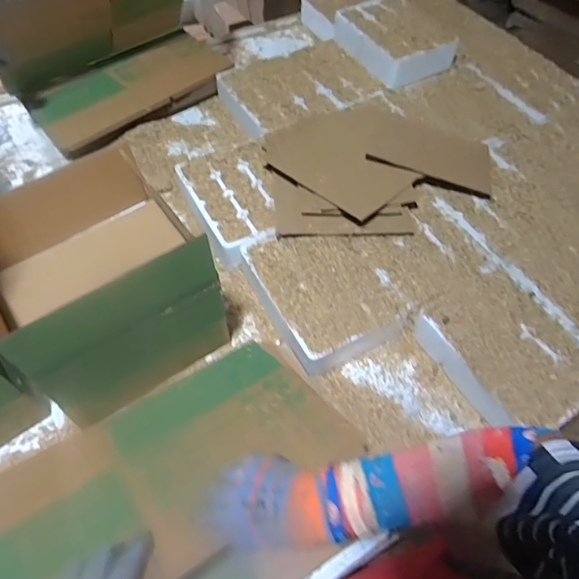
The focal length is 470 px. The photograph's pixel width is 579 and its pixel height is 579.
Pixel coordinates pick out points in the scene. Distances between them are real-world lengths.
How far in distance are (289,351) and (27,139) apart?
78.9cm

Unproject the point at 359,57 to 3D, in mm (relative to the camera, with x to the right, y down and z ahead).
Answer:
(161, -537, 1095)

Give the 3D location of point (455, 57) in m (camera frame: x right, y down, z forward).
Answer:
(0.394, -0.550, 1.120)

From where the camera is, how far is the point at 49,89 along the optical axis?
1.02m

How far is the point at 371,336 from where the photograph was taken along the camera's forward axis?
27.78 inches

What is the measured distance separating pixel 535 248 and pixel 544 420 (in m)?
0.31

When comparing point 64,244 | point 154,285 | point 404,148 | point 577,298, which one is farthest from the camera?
point 404,148

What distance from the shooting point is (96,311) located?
0.54m

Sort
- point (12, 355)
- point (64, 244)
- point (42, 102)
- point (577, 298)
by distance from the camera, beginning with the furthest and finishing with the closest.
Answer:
point (42, 102)
point (577, 298)
point (64, 244)
point (12, 355)

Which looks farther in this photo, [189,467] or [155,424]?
[155,424]

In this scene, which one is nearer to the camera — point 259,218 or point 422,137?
point 259,218

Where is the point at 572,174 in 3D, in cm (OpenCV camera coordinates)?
(54.9, -22.4, 92.0)

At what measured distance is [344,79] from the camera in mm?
1089

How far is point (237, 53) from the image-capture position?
128.1 centimetres

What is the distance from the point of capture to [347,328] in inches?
27.56

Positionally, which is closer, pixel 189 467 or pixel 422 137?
pixel 189 467

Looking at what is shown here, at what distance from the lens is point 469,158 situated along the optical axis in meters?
0.93

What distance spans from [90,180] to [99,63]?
61.6 cm

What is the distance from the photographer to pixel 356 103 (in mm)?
1027

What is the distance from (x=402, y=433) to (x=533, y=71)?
94.5cm

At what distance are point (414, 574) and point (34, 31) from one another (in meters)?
1.07

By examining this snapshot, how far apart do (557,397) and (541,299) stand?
16.9 centimetres

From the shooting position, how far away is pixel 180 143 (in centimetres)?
104.9
